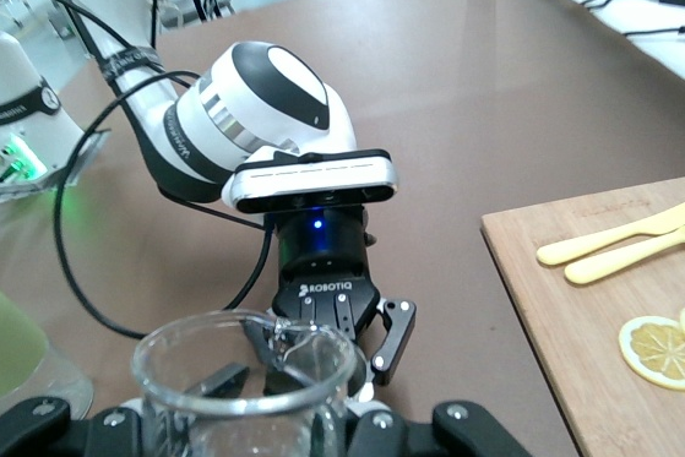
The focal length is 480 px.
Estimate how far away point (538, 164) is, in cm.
56.4
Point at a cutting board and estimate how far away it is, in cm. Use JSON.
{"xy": [626, 420], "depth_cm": 32.1}
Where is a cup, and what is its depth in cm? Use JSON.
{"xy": [204, 449], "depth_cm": 10.4}
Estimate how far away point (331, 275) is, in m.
0.320
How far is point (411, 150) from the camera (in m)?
0.653
